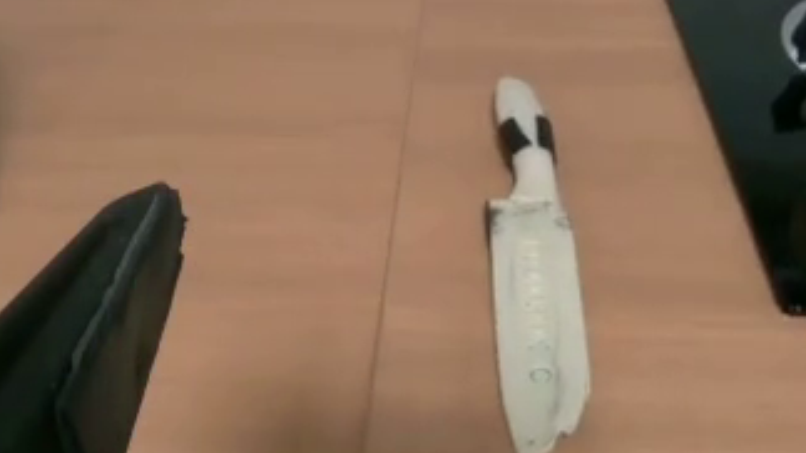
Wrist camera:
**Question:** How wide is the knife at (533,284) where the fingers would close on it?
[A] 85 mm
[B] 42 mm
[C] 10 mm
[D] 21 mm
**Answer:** [B]

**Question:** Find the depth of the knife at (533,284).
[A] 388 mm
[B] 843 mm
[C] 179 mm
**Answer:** [A]

